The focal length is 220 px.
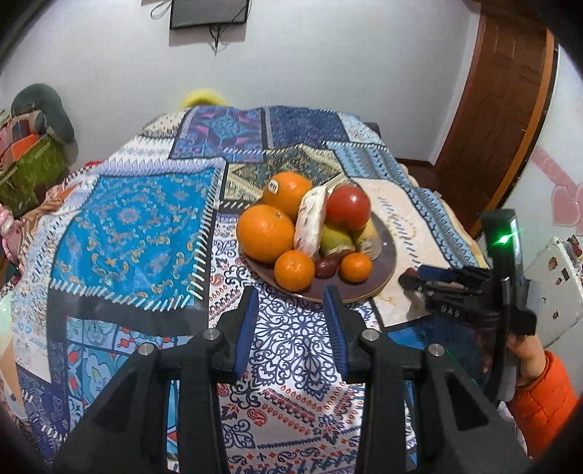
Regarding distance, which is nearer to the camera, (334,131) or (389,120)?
(334,131)

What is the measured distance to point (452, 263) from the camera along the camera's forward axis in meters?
0.28

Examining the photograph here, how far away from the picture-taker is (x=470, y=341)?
19.7 centimetres

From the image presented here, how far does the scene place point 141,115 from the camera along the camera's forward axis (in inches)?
36.76

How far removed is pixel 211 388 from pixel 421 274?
28.1 cm

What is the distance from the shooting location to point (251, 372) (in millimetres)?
162

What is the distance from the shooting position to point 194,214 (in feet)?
0.88

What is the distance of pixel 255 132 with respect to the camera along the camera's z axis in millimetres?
494

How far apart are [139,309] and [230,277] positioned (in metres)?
0.11

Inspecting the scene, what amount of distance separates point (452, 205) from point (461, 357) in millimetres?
1941

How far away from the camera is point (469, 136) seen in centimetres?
137.4

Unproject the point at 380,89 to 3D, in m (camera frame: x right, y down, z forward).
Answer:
(0.618, -1.028, 1.251)

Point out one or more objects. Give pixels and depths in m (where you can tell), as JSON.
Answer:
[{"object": "orange sleeve", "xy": [539, 393]}, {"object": "dark brown plate", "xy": [386, 269], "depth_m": 0.241}, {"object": "red tomato", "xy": [347, 205], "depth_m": 0.226}, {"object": "patchwork tablecloth", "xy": [138, 226], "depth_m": 0.243}, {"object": "peeled citrus segment", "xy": [310, 222], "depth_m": 0.215}, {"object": "wooden door", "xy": [491, 127]}]

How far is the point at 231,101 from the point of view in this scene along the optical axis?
3.578 ft

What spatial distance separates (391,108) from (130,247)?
1790mm

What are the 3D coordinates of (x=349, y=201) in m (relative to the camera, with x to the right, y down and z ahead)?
(0.059, -0.035, 0.226)

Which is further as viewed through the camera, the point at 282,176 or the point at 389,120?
the point at 389,120

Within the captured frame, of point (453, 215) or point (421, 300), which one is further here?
point (453, 215)
